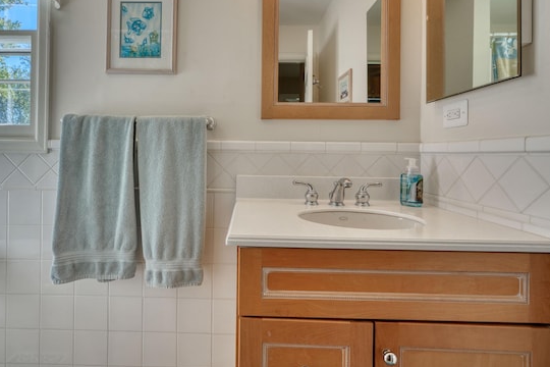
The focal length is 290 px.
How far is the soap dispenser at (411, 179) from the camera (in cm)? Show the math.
Opposite edges: (412, 158), (411, 206)
True span: about 18.1 cm
Span in the image = sqrt((412 - 411)^2 + (206 - 158)^2) = 48 px
Depth = focal length * true span / span in the image = 290 * 18.1 / 48 = 109.4 cm
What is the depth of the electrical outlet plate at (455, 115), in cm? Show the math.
Opposite edges: (459, 100), (459, 127)
True span: about 9.0 cm
Span in the image = 127 - 100 = 27 px
Depth = focal length * true span / span in the image = 290 * 9.0 / 27 = 96.7 cm
